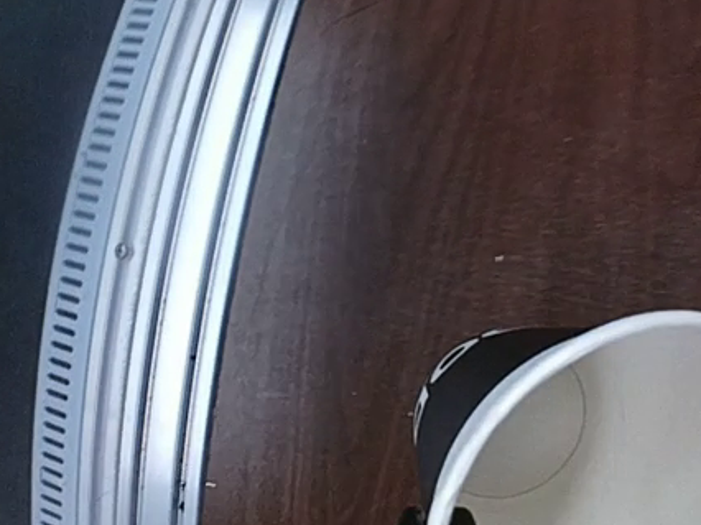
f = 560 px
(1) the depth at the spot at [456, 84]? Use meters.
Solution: 0.334
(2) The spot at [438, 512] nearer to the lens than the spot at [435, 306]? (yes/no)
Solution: Yes
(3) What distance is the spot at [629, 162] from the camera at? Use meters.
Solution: 0.323
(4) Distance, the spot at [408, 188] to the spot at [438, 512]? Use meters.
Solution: 0.267
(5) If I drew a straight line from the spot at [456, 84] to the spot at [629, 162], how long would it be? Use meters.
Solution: 0.123
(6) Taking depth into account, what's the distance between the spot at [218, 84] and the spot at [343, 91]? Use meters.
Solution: 0.082
